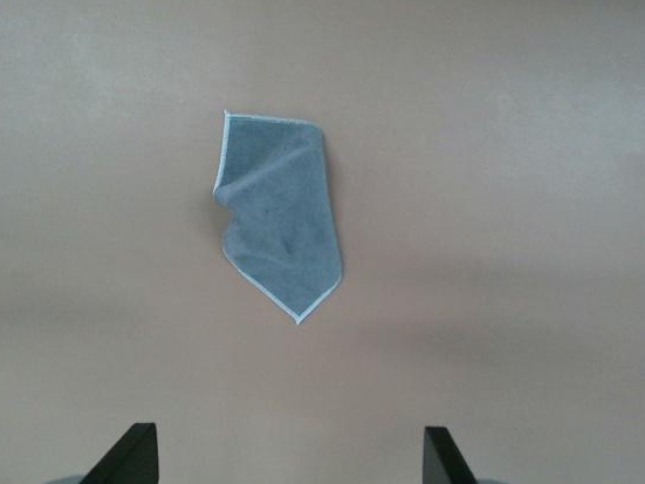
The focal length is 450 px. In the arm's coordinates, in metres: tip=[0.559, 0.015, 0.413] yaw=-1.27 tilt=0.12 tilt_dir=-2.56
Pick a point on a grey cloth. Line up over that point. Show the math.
Grey cloth: pixel (279, 238)
Spot straight below the gripper: (301, 245)
Gap right in the picture ≈ -0.026 m
Gap up in the picture ≈ 0.009 m
Picture right, in the arm's axes = (cos(yaw), sin(yaw)) = (cos(-1.27), sin(-1.27)) = (0.296, -0.955)
Picture up, in the arm's axes = (-sin(yaw), cos(yaw)) = (0.955, 0.296)
Move = gap right × picture right + gap up × picture up = -0.026 × (0.296, -0.955) + 0.009 × (0.955, 0.296) = (0.001, 0.027) m
Target = tip + move = (0.559, 0.015) + (0.001, 0.027) = (0.560, 0.042) m
Length of the move = √(0.001² + 0.027²) = 0.027 m
Lined up before the move (within 0.02 m)? 0.027 ≥ 0.02, so no
